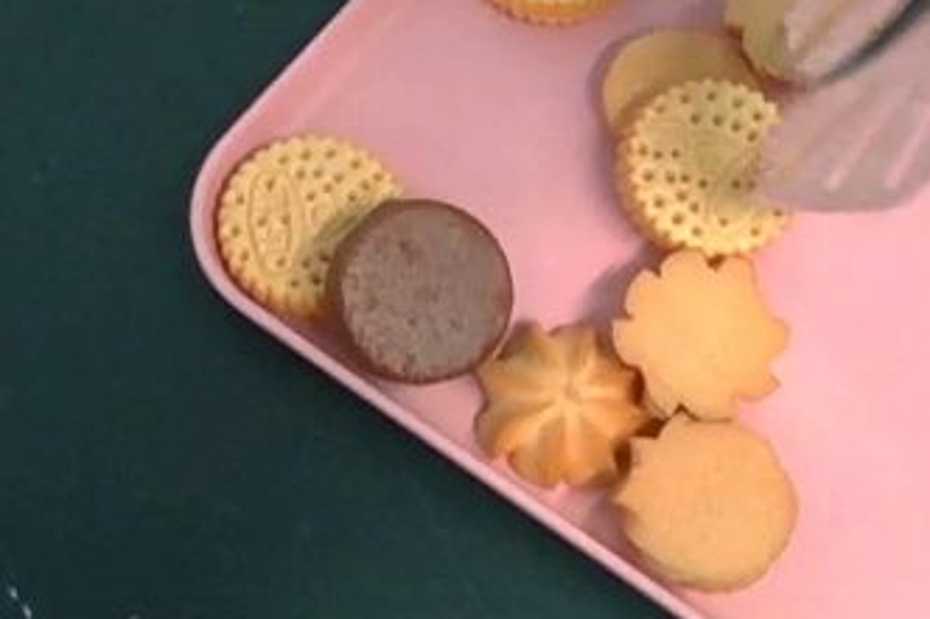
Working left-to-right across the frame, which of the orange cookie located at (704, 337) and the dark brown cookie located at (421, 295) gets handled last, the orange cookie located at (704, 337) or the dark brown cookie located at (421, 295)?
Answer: the orange cookie
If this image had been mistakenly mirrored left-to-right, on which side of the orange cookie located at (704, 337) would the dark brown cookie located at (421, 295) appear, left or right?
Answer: right
